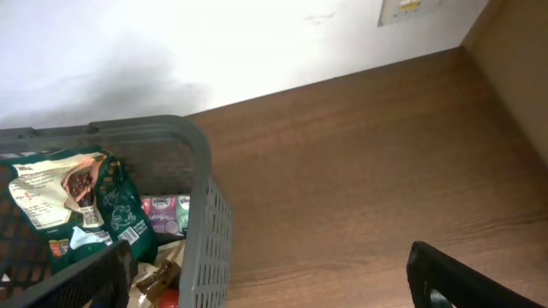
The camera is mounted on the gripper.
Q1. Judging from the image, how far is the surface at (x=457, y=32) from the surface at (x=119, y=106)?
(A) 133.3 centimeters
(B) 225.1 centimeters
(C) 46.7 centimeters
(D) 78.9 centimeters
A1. (D) 78.9 centimeters

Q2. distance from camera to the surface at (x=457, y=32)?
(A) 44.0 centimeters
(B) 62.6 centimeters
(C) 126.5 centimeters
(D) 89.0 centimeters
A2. (B) 62.6 centimeters

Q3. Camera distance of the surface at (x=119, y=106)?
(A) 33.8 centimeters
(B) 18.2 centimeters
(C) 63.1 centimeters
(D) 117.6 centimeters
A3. (C) 63.1 centimeters

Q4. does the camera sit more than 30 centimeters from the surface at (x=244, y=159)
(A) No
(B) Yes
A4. (B) Yes

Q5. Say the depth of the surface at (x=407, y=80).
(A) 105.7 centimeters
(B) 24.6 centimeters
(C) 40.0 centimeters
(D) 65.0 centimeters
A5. (D) 65.0 centimeters

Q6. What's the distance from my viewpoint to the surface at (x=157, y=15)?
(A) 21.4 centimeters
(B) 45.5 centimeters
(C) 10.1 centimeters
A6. (B) 45.5 centimeters

